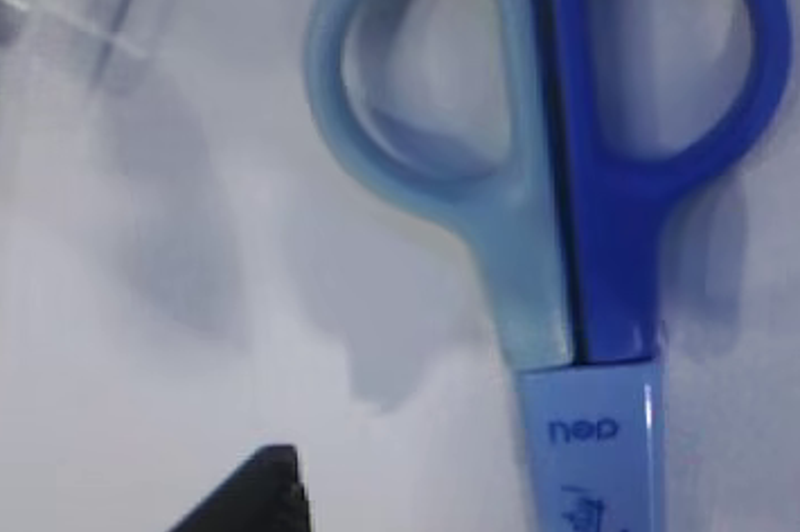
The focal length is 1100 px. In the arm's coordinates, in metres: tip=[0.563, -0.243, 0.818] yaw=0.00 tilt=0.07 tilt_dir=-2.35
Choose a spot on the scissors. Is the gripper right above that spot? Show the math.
Scissors: pixel (564, 226)
Going straight down, the gripper lands at: (559, 385)
Error right in the image ~ 0.000 m
Error up in the image ~ 0.019 m
Image right, in the arm's axes = (cos(yaw), sin(yaw)) = (cos(0.00), sin(0.00)) = (1.000, 0.000)
Image up, in the arm's axes = (-sin(yaw), cos(yaw)) = (0.000, 1.000)
Move = error right * image right + error up * image up = 0.000 * (1.000, 0.000) + 0.019 * (0.000, 1.000) = (0.000, 0.019) m
Target = tip + move = (0.563, -0.243) + (0.000, 0.019) = (0.563, -0.224) m
Distance to move = sqrt(0.000**2 + 0.019**2) = 0.019 m
Lined up (within 0.02 m)? 0.019 < 0.02, so yes
